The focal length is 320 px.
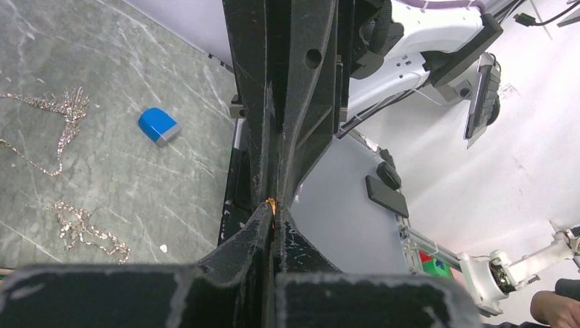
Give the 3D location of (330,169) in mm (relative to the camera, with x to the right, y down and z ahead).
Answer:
(97, 15, 761)

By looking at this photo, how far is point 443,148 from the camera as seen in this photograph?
123.9 cm

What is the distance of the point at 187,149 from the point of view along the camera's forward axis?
0.507 metres

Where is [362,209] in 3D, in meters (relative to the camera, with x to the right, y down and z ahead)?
(0.174, 0.109, 0.764)

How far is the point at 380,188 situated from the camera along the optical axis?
852mm

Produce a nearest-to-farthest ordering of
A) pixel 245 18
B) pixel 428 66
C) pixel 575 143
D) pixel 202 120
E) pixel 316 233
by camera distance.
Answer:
pixel 245 18
pixel 428 66
pixel 202 120
pixel 316 233
pixel 575 143

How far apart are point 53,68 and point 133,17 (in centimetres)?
21.1

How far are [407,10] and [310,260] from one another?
1.091 ft

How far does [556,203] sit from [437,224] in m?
0.552

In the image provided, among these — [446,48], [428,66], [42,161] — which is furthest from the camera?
[428,66]

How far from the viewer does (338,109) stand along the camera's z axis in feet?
0.648

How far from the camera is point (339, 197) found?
2.382 ft

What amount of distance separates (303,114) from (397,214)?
2.542 feet

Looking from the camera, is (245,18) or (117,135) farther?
(117,135)

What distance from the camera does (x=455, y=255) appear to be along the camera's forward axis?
3.037 feet

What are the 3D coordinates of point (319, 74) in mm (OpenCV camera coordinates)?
(16, -47, 171)

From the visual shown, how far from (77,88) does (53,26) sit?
0.362 ft

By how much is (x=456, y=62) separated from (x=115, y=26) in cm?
54.3

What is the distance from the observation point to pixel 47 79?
1.349ft

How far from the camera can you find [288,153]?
0.487ft

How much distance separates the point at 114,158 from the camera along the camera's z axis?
1.368ft

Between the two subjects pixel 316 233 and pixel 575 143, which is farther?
pixel 575 143
